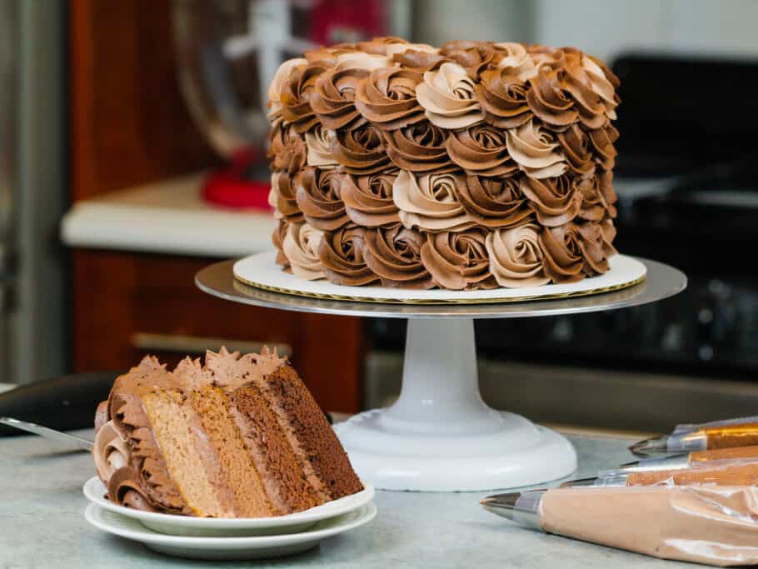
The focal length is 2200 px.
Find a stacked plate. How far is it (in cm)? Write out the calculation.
Position in the image: (228, 529)
Edge pixels: (85, 516), (371, 519)
Apparent size = √((371 - 85)² + (519 - 516)²) = 286 px
Actual size ≈ 15.6 cm
Depth = focal length · actual size / apparent size = 2200 · 15.6 / 286 = 120.0 cm
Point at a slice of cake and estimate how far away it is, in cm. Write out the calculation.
Position in the image: (218, 438)
Edge pixels: (96, 428), (344, 451)
Apparent size = √((344 - 96)² + (451 - 428)²) = 249 px
Actual size ≈ 13.8 cm
Depth = focal length · actual size / apparent size = 2200 · 13.8 / 249 = 121.9 cm
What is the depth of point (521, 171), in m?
1.352
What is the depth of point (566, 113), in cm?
135.9
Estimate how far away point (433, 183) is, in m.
1.344
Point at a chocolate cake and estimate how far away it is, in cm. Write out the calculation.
Position in the image: (442, 166)
Edge pixels: (271, 163), (611, 166)
Apparent size = √((611 - 271)² + (166 - 163)²) = 340 px
Actual size ≈ 21.0 cm
Depth = focal length · actual size / apparent size = 2200 · 21.0 / 340 = 135.9 cm
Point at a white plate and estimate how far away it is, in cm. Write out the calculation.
Position in the image: (291, 284)
Edge pixels: (234, 274), (640, 281)
Apparent size = √((640 - 234)² + (281 - 274)²) = 406 px
Actual size ≈ 25.1 cm
Depth = focal length · actual size / apparent size = 2200 · 25.1 / 406 = 136.0 cm
